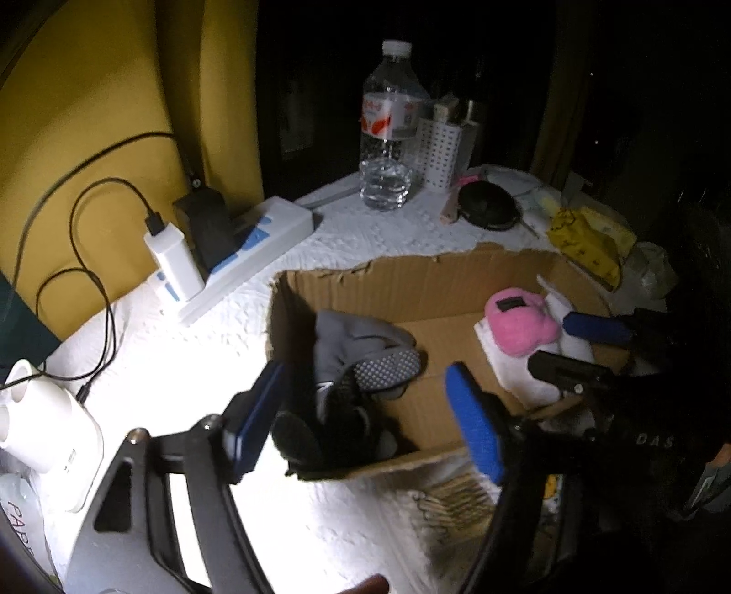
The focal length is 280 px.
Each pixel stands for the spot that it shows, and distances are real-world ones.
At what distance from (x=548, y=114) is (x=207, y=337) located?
882mm

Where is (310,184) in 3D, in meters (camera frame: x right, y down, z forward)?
(-0.080, -0.168, 0.399)

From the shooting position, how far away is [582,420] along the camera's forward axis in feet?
0.582

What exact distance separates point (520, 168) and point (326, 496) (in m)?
0.904

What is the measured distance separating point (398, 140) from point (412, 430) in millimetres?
292

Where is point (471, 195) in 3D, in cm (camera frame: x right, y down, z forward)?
(14.4, -13.2, 33.5)

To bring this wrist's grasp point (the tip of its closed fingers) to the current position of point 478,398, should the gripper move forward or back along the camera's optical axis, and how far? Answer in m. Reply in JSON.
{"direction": "back", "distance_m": 0.043}

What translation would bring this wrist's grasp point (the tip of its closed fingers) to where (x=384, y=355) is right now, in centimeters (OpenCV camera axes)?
(1.5, 0.6, 5.5)

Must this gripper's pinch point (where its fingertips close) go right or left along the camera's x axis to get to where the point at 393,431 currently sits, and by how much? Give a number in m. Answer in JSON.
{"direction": "right", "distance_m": 0.021}

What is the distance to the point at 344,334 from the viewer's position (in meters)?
0.195

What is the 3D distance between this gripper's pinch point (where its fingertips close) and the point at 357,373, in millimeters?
51

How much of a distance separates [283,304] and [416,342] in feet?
0.363

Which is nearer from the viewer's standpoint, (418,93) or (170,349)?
(170,349)

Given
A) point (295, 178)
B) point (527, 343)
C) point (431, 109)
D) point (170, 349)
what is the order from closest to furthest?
point (527, 343)
point (170, 349)
point (431, 109)
point (295, 178)

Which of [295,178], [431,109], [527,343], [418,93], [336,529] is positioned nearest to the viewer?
[336,529]

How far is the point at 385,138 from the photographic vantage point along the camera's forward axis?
281 mm

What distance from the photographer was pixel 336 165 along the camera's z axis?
0.449 meters

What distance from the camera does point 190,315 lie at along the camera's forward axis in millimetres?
215

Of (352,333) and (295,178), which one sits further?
(295,178)

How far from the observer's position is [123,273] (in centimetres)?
20.2

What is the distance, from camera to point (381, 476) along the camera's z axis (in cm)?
15.5

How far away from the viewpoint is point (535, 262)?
0.725 feet

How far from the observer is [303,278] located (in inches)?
7.25

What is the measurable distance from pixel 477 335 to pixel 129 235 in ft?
1.081

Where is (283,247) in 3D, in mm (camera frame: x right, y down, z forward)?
(-84, -51, 286)

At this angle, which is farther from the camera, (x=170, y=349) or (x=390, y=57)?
(x=390, y=57)

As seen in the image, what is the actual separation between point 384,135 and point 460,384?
27.9 cm
